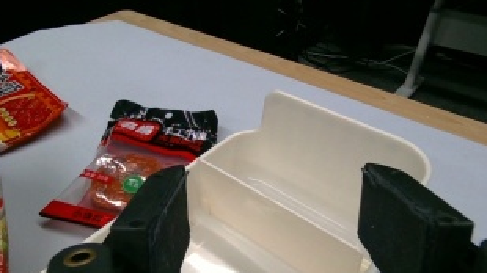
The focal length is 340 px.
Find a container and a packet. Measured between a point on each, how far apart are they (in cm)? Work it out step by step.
Container: at (280, 270), depth: about 23.8 cm
Packet: at (154, 138), depth: about 33.3 cm
Offset across the image: about 15.0 cm
Depth offset = 33.3 - 23.8 = 9.5 cm
Total distance = sqrt(offset across the image^2 + depth offset^2) = sqrt(15.0^2 + 9.5^2) = 17.8 cm
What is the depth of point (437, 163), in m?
0.33
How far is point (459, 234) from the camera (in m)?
0.07
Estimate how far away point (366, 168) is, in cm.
9.5
